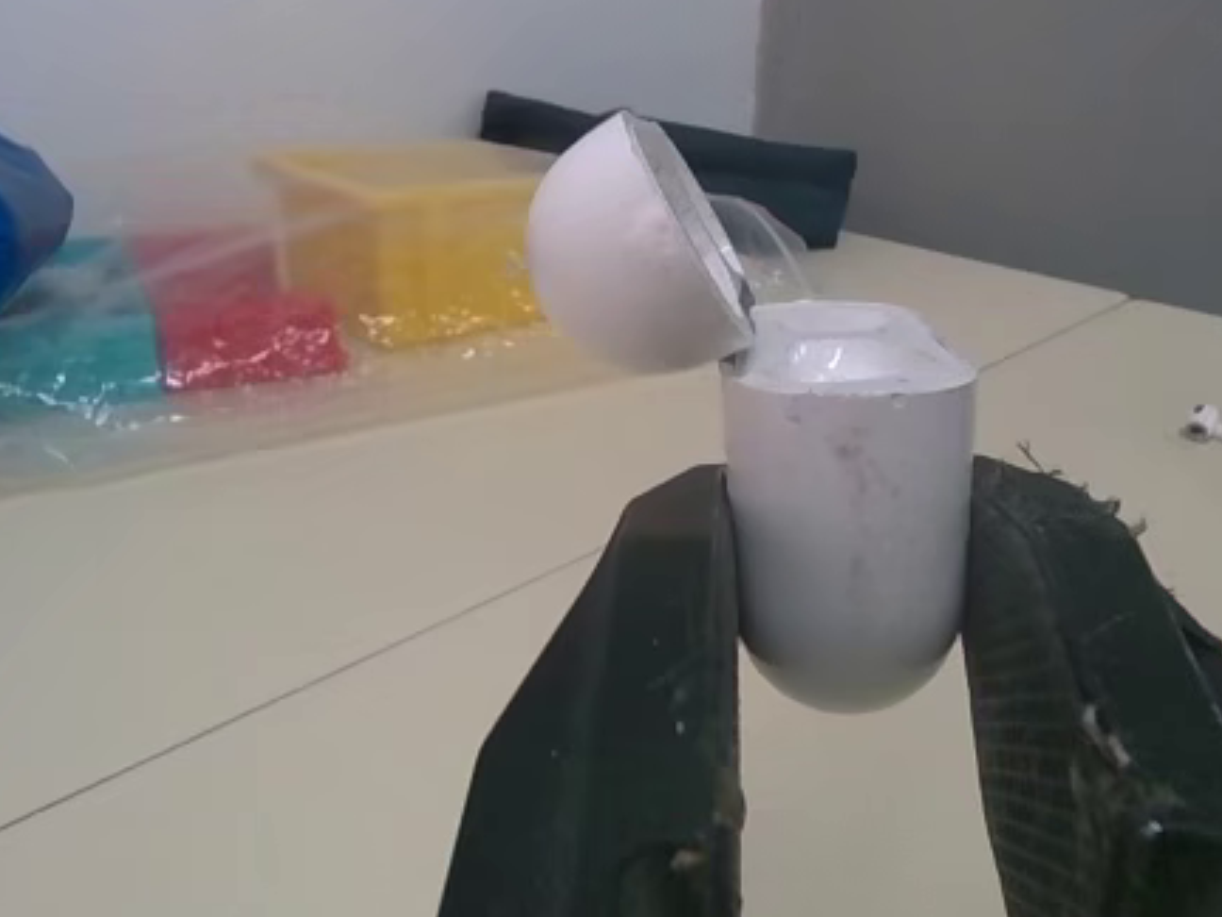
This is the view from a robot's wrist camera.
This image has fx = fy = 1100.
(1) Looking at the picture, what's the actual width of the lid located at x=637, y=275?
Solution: 1.6cm.
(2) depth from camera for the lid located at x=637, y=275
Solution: 8.2cm.
